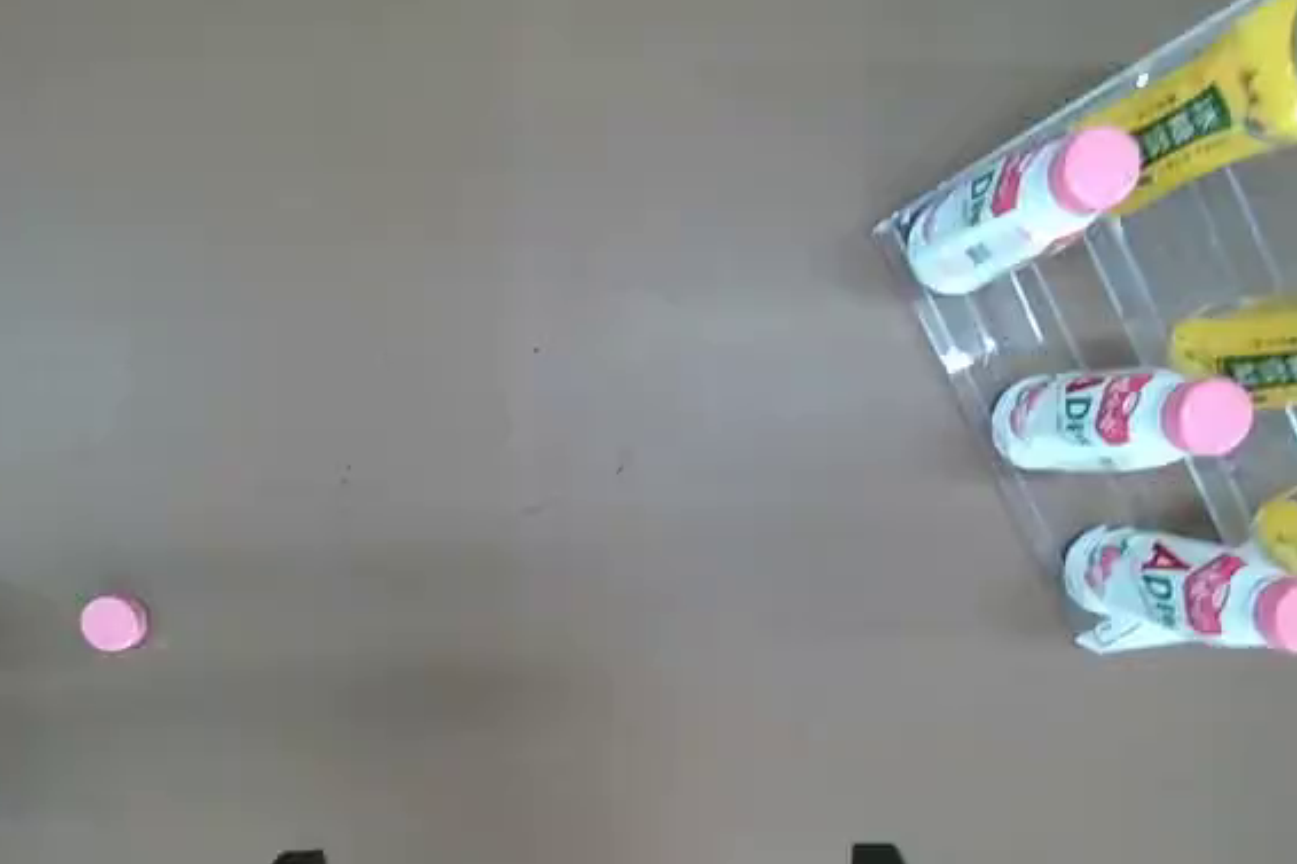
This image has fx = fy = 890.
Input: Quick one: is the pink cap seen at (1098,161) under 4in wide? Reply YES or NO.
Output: YES
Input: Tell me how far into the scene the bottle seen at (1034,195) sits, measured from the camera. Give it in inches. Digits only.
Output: 18.1
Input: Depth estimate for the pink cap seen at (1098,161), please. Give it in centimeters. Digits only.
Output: 43.1
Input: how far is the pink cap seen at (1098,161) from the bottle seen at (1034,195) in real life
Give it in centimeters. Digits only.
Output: 3.4
